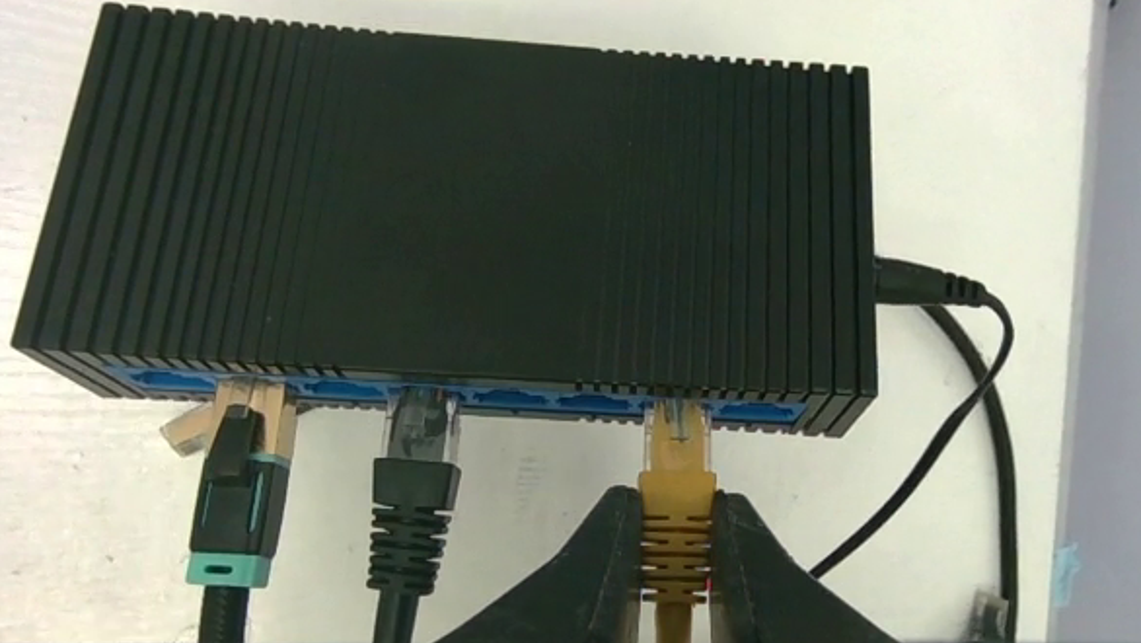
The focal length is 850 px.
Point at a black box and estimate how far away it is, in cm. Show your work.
Pixel: (550, 228)
Opposite edges: (52, 196), (871, 259)
Size in pixels = √((871 − 52)² + (259 − 196)²) = 821 px
Actual size ≈ 13.0 cm
Depth = focal length × actual size ÷ size in pixels = 850 × 13.0 ÷ 821 = 13.5 cm
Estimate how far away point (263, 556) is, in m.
0.138
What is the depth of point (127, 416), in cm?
22.3
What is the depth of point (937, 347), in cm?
34.0
